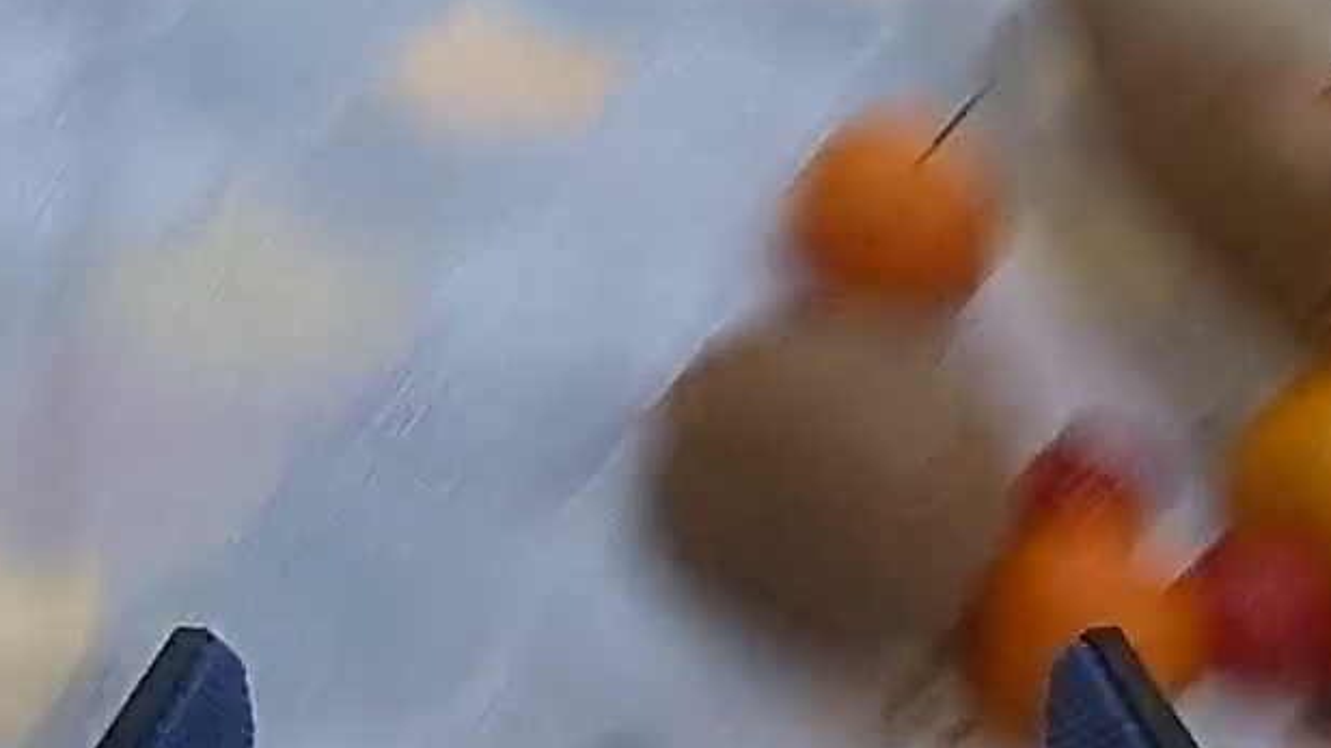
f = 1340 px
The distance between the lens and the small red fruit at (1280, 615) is 23 centimeters.
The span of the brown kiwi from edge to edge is 6 centimeters.
